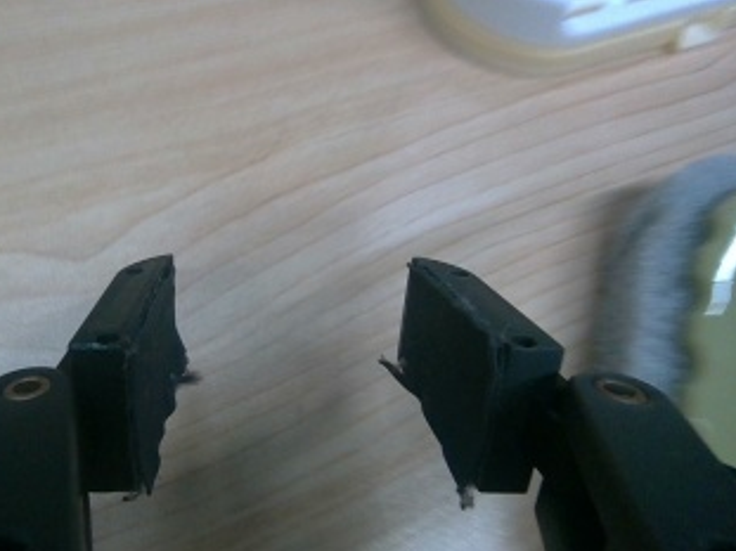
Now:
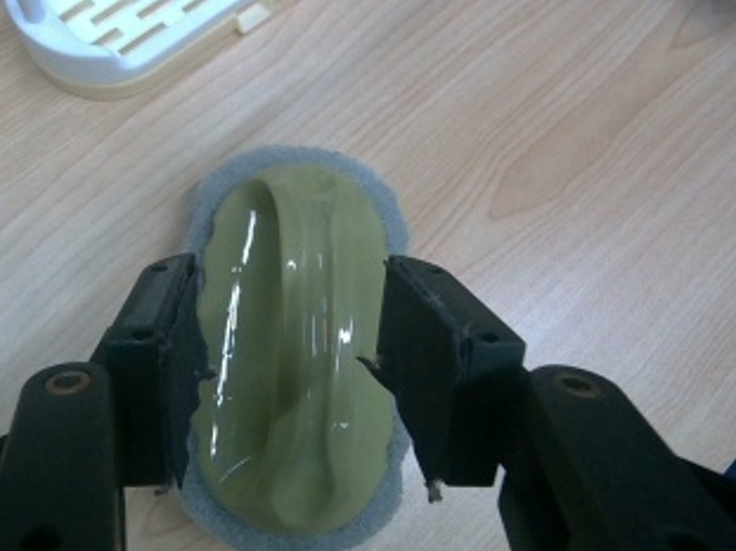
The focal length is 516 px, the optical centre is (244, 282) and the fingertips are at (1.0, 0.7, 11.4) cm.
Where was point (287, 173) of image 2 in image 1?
out of view
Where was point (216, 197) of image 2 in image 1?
[708, 194]
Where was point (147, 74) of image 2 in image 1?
[571, 52]
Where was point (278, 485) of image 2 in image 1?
out of view
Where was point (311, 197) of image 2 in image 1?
out of view
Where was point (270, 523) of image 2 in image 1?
out of view
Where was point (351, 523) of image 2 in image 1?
out of view
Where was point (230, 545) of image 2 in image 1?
out of view
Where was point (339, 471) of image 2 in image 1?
out of view
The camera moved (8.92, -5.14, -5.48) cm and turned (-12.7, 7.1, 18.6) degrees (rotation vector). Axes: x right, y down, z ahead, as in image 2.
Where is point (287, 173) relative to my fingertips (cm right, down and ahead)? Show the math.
Match in image 1: out of view, so can't triangulate
Estimated depth ≈ 16.4 cm
Right of the camera = (x − centre x) × depth ÷ focal length = (287 − 244) × 16.4 ÷ 516 = 1.4 cm
Down from the camera = (y − centre y) × depth ÷ focal length = (173 − 282) × 16.4 ÷ 516 = -3.5 cm
From the fingertips = (right, down, depth) − fingertips = (1.4, -3.5, 16.4) − (1.0, 0.7, 11.4) = (0.4, -4.2, 5.0) cm
Between the fingers? no
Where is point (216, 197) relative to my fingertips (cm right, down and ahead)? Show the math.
Match in image 1: (708, 194)
Lens distortion: small
Without the rotation = (708, 194) rotated by (12.7, -7.1, -18.6) degrees = (572, -51)
Disparity in x = 572 − 216 = 356 px
Pixels from centre = 572 − 244 = 328 px
Depth = (focal length × move right − pixels from centre × move ahead) ÷ disparity = (516 × 8.92 − 328 × (-5.48)) ÷ 356 = (4602.72 − (-1797.44)) ÷ 356 = 6400.16 ÷ 356 = 18.0 cm
Right of the camera = (x − centre x) × depth ÷ focal length = (216 − 244) × 18.0 ÷ 516 = -1.0 cm
Down from the camera = (y − centre y) × depth ÷ focal length = (197 − 282) × 18.0 ÷ 516 = -3.0 cm
From the fingertips = (right, down, depth) − fingertips = (-1.0, -3.0, 18.0) − (1.0, 0.7, 11.4) = (-2.0, -3.7, 6.6) cm
Between the fingers? no
